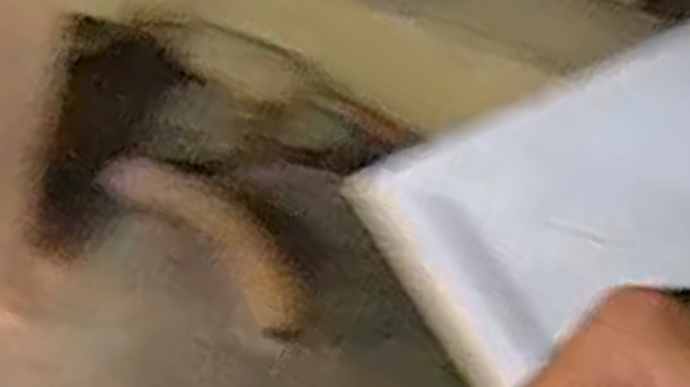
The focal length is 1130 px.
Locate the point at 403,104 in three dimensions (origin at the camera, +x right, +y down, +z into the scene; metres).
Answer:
(0.060, -0.091, 1.157)

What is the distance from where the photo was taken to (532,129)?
678mm

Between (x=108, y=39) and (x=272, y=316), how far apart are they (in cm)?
48.9

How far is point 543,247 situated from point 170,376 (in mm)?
491

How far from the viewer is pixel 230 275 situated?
3.416 feet

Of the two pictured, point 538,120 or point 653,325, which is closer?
point 653,325

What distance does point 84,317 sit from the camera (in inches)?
63.50

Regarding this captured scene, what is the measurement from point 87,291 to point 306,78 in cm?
59.8

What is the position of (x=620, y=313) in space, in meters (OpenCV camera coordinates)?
(0.070, 0.030, 0.290)

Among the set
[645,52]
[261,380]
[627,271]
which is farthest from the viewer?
[261,380]

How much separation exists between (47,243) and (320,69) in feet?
1.963

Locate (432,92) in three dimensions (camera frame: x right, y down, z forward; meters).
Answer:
(0.088, -0.101, 1.130)

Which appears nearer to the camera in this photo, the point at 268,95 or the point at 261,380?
the point at 261,380

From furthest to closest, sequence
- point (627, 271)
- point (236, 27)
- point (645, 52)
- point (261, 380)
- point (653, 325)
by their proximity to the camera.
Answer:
point (236, 27) → point (261, 380) → point (645, 52) → point (627, 271) → point (653, 325)

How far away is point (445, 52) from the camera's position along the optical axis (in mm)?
1086

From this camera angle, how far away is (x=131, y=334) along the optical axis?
41.93 inches

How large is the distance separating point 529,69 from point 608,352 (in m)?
0.799

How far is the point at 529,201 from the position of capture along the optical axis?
2.164 feet

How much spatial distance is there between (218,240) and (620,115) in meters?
0.462

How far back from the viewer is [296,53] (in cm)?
116.6

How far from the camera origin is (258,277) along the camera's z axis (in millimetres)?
1045

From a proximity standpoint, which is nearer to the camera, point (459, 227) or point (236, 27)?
point (459, 227)

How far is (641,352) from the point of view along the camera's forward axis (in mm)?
280
